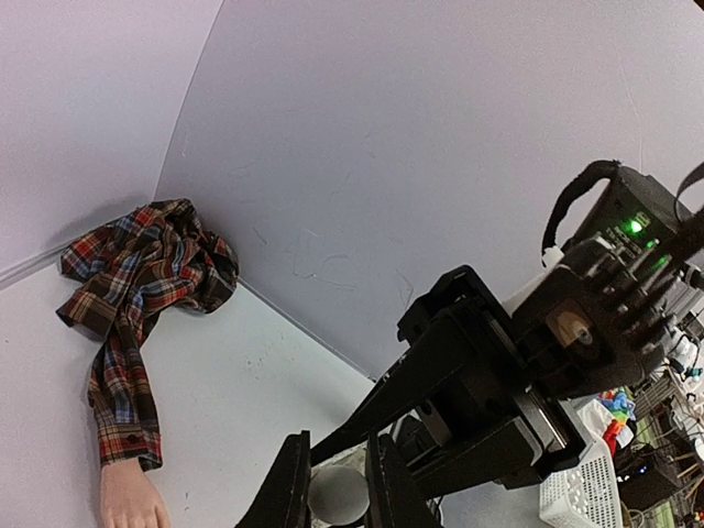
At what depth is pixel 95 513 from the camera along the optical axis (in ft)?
1.066

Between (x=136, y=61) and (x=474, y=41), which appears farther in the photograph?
(x=136, y=61)

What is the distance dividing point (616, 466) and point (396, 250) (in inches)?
43.40

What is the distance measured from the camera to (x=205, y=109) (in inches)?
27.84

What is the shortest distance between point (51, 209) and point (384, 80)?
64.7 centimetres

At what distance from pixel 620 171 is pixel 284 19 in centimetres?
62.6

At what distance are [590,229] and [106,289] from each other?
626 mm

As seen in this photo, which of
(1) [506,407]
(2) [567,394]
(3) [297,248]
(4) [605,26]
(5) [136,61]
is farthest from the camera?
(3) [297,248]

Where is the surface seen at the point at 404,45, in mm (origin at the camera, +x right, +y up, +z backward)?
(99, 341, -532)

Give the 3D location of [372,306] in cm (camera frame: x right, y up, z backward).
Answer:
(5.9, -9.7, -74.0)

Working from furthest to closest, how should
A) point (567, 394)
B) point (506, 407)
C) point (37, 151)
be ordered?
1. point (37, 151)
2. point (506, 407)
3. point (567, 394)

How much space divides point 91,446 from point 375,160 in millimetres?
633

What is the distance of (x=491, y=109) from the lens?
52.4 centimetres

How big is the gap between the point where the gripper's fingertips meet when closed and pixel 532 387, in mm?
84

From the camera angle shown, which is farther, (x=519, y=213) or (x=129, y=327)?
(x=519, y=213)

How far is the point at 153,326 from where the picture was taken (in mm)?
593

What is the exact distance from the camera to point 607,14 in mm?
386

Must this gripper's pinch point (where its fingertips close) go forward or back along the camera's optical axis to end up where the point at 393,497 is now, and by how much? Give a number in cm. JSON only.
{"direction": "back", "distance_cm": 3.1}

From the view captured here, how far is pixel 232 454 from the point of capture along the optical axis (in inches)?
19.58

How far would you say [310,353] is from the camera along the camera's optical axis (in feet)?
2.438

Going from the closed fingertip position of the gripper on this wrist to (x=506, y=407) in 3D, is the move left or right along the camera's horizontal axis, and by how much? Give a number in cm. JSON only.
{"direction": "right", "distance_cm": 6.1}

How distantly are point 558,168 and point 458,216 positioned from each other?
0.619 feet

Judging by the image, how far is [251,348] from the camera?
2.221 ft

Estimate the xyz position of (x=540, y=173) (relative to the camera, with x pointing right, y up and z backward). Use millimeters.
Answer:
(315, 134, -531)

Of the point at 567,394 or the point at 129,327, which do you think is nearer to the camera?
the point at 567,394

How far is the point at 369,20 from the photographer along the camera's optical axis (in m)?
0.533

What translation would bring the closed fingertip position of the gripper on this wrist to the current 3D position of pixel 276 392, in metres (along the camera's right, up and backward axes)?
(-0.118, -0.187, -0.536)
